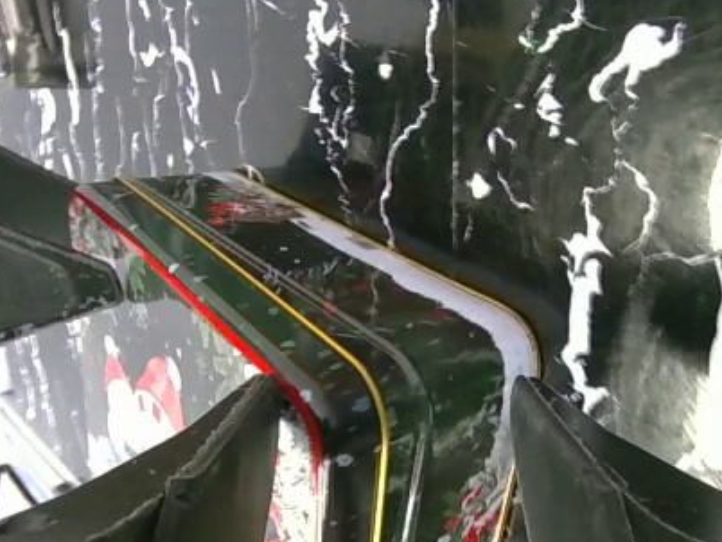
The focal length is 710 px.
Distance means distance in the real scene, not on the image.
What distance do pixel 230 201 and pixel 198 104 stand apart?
8.0 cm

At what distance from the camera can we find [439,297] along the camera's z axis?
7.33 inches

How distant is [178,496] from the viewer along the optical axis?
0.085m

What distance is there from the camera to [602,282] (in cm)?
16.5

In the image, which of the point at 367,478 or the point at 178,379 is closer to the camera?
the point at 367,478

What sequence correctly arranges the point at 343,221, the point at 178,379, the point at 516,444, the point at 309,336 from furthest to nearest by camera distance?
the point at 343,221 > the point at 178,379 > the point at 309,336 > the point at 516,444

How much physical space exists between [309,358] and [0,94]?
47.8 centimetres

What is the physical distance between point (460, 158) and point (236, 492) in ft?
0.387

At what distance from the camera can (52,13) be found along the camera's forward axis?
41.9cm

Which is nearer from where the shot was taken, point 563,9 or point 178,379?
point 563,9

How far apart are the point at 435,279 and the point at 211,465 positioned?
0.113m

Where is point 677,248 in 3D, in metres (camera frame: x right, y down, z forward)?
(0.069, -0.005, 0.149)

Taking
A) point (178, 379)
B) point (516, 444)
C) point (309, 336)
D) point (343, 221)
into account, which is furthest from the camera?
point (343, 221)

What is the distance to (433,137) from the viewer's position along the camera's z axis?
20.1cm

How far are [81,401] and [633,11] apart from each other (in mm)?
476

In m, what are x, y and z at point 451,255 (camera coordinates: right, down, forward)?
(0.026, -0.004, 0.203)

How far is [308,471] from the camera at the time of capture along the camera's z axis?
14.3 cm

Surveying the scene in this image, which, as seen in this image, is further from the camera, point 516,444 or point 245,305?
point 245,305

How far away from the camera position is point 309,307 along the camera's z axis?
0.174m

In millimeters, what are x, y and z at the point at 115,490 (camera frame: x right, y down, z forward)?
(-30, 27, 87)

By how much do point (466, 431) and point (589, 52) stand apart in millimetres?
91

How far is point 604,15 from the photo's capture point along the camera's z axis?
0.154 meters

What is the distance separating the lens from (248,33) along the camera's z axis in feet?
0.870
